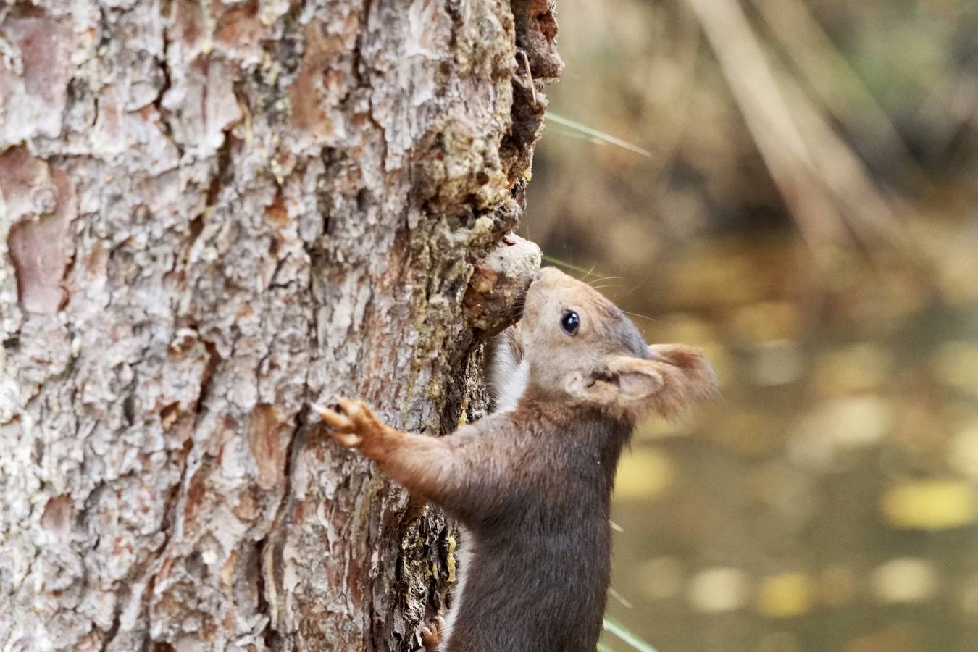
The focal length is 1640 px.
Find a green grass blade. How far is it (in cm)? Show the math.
Pixel: (598, 134)
Endpoints: (544, 114), (651, 156)
Size in the image = √((651 - 544)² + (156 - 114)²) = 115 px
Actual size ≈ 3.5 cm
Distance = focal length · actual size / size in the image = 1640 · 3.5 / 115 = 49.9 cm
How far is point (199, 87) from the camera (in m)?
0.375
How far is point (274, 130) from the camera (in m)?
0.382
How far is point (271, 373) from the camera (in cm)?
39.7
